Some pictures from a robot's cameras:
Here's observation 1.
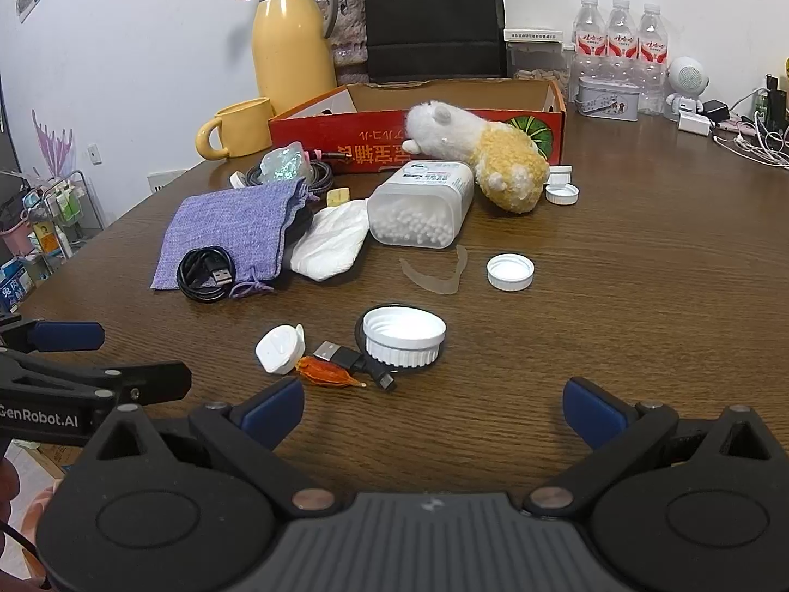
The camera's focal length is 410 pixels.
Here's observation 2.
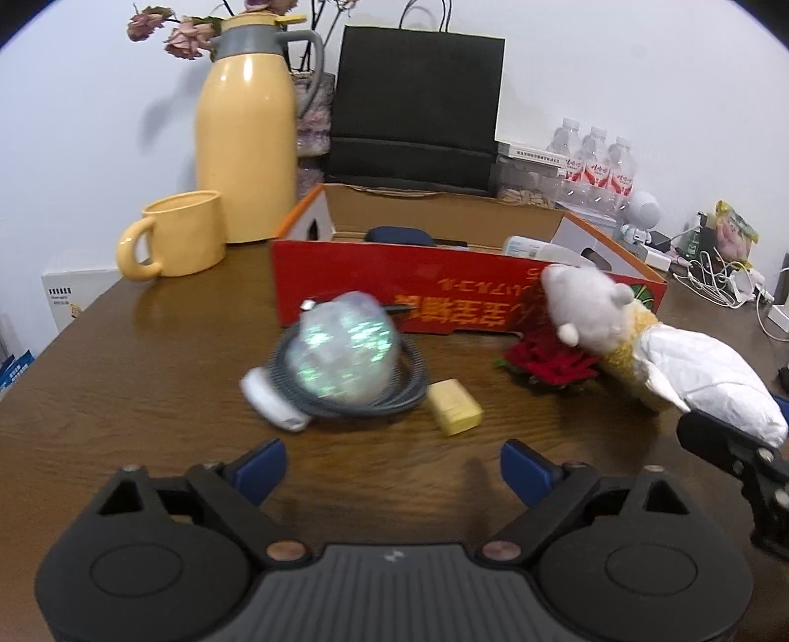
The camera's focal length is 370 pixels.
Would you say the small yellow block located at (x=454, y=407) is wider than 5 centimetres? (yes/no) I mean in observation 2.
no
